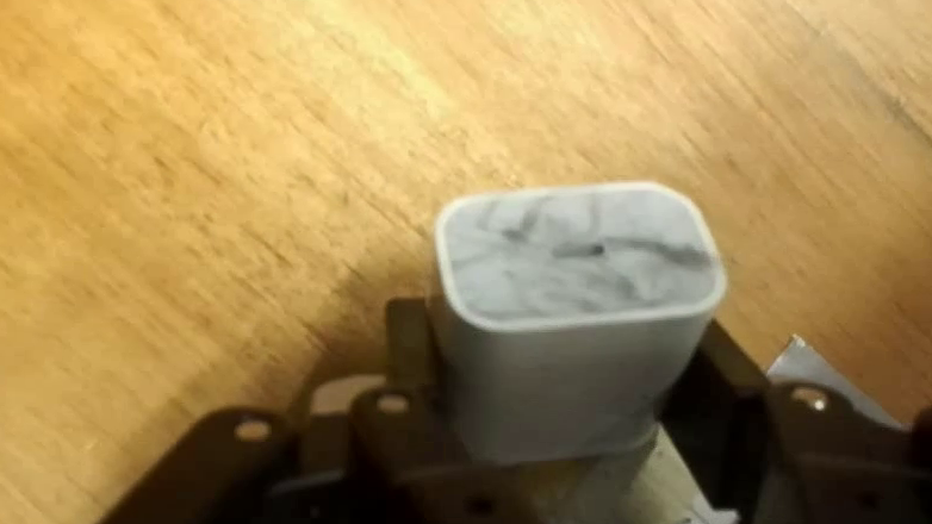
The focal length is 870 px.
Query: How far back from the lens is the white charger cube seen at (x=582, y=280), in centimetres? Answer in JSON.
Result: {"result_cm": 12.8}
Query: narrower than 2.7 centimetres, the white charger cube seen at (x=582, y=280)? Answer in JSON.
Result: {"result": false}
